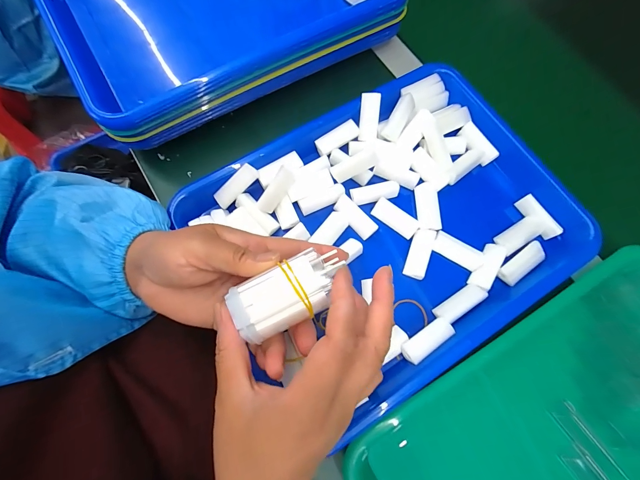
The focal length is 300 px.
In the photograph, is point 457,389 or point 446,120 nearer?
point 457,389

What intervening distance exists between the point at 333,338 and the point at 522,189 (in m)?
0.271

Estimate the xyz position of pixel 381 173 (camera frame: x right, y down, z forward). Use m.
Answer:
(0.062, -0.068, 0.300)

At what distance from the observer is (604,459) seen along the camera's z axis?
9.16 inches

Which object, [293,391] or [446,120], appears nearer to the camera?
[293,391]

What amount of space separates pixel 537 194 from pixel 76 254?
40.8 centimetres

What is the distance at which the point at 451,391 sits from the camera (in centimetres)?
23.6

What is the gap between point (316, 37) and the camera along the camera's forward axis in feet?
0.912

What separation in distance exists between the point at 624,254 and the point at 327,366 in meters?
0.294

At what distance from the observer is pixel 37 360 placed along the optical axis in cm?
17.9

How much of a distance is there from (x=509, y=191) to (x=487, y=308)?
0.132 m

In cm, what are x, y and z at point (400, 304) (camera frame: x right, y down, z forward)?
(7.4, 5.9, 26.9)

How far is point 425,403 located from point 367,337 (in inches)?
4.47

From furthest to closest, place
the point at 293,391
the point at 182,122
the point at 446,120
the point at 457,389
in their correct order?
the point at 446,120, the point at 182,122, the point at 457,389, the point at 293,391

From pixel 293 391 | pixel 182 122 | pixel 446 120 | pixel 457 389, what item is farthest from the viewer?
pixel 446 120

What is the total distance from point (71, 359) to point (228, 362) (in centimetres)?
11.5

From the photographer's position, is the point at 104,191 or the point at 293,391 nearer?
the point at 293,391

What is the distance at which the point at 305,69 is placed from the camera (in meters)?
0.303

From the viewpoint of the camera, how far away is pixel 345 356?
0.493 ft

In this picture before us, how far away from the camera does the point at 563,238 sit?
0.905 ft

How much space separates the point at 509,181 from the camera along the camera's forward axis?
0.308 m

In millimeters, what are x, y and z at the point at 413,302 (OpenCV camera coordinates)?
(85, 57, 270)

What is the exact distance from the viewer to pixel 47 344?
185 millimetres
